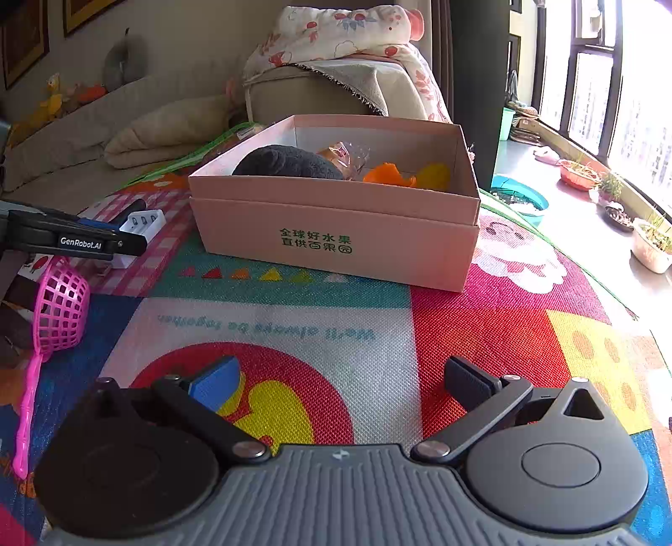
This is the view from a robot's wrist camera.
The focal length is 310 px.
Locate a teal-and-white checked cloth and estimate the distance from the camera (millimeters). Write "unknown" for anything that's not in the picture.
unknown
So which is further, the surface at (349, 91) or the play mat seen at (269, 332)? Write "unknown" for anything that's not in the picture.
The surface at (349, 91).
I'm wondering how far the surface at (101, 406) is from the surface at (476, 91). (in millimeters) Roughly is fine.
1042 millimetres.
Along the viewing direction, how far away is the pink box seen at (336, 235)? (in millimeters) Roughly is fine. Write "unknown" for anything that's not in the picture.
193 millimetres.
